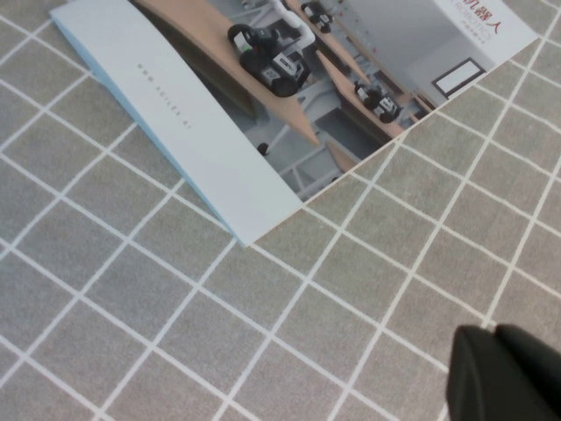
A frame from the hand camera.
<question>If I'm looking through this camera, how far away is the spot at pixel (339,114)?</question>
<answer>35.0cm</answer>
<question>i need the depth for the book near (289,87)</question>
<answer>35.1cm</answer>
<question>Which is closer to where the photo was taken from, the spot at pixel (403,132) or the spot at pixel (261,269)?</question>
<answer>the spot at pixel (261,269)</answer>
